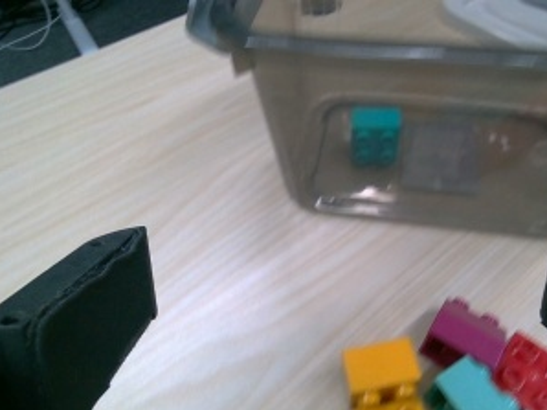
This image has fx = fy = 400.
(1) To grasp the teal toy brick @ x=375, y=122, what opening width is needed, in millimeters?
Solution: 22mm
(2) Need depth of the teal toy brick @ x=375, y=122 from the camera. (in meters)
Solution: 0.180m
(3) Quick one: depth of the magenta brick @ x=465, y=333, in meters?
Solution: 0.179m
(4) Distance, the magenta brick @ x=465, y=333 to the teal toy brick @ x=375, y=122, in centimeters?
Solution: 10.4cm
